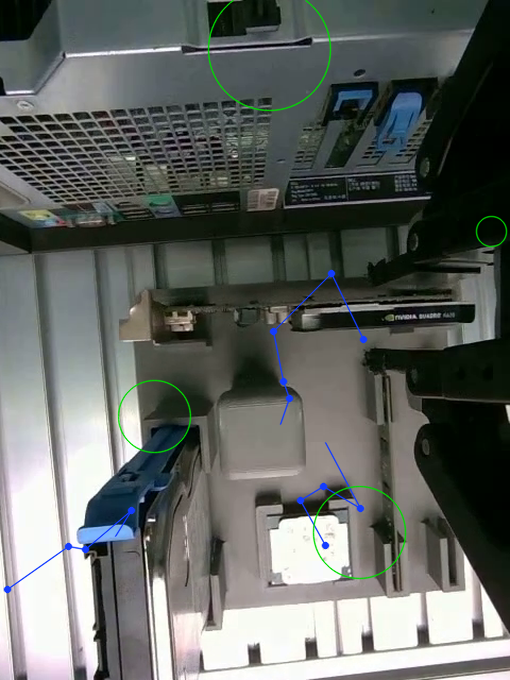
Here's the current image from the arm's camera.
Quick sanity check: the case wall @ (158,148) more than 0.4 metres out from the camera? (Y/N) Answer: N.
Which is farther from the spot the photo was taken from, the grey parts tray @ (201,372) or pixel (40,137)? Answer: grey parts tray @ (201,372)
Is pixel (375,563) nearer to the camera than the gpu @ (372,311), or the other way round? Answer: gpu @ (372,311)
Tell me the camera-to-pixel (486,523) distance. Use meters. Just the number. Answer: 0.077
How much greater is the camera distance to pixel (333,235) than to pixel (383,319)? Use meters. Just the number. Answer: 0.076
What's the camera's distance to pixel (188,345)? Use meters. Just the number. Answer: 0.243
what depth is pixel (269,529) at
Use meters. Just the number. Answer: 0.268
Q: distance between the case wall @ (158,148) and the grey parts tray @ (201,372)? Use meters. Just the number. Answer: 0.148
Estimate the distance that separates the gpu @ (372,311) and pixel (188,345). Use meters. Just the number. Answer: 0.105
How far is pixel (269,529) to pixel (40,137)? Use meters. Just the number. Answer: 0.244
